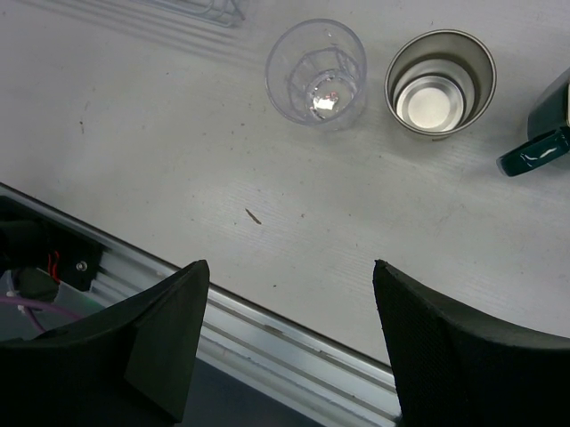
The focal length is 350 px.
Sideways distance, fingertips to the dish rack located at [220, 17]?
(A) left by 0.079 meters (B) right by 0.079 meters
(A) left by 0.079 meters
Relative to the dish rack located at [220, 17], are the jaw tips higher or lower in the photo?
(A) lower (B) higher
(A) lower
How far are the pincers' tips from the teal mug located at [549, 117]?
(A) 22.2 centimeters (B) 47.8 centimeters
(A) 22.2 centimeters
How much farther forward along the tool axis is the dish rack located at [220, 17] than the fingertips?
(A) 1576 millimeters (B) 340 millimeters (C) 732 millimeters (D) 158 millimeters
(B) 340 millimeters
